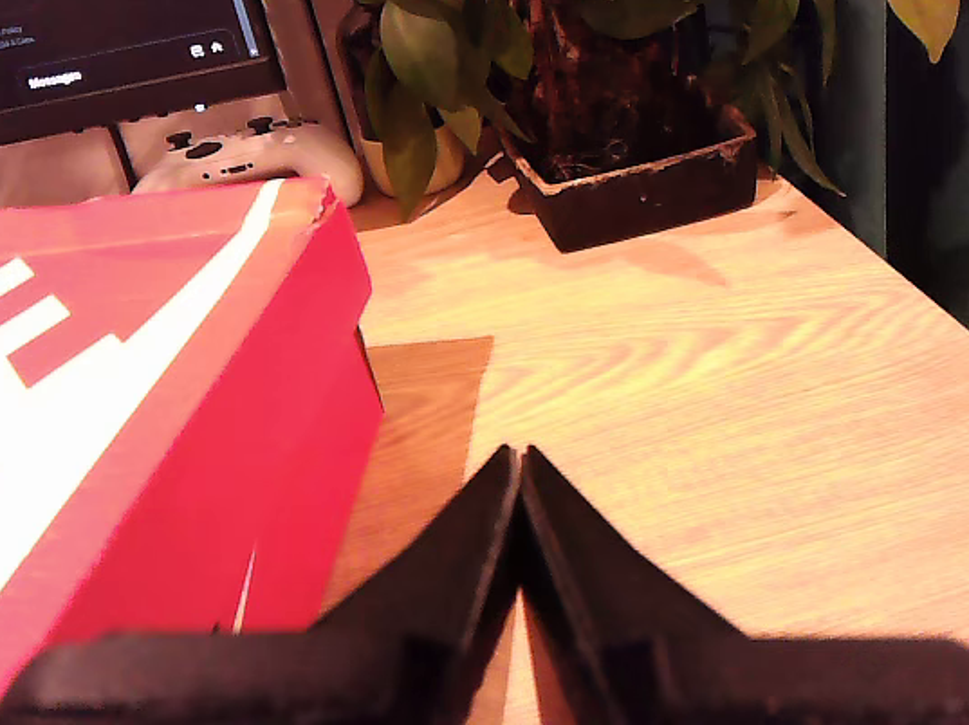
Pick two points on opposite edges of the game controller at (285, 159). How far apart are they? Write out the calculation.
True size ~ 13.5 cm
Edges: (169, 153), (360, 164)
Size in the image = sqrt((360 - 169)**2 + (164 - 153)**2) = 191 px
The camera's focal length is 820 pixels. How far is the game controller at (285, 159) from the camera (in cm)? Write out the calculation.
Depth = focal length * true size / size in the image = 820 * 13.5 / 191 = 58.0 cm
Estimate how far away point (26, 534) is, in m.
0.171
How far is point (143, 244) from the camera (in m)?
0.284
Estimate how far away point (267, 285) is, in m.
0.247
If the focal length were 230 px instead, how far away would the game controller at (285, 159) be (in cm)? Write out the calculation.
Depth = focal length * true size / size in the image = 230 * 13.5 / 191 = 16.3 cm
